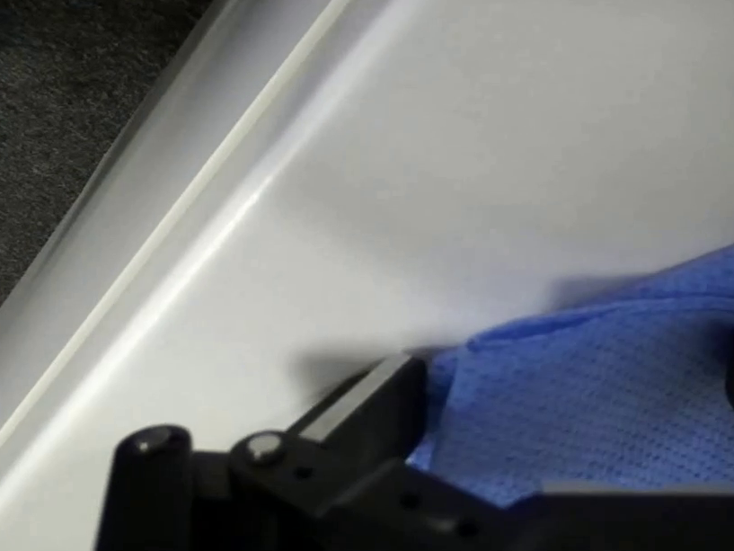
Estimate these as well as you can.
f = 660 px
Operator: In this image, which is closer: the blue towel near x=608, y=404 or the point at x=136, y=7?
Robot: The blue towel near x=608, y=404
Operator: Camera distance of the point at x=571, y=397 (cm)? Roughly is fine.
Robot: Roughly 15 cm
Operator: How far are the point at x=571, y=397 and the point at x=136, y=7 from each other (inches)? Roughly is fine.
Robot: Roughly 36 in
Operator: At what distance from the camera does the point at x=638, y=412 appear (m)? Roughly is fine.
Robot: Roughly 0.15 m
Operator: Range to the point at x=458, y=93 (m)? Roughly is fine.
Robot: Roughly 0.12 m
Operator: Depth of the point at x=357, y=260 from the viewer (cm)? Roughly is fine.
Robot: Roughly 14 cm
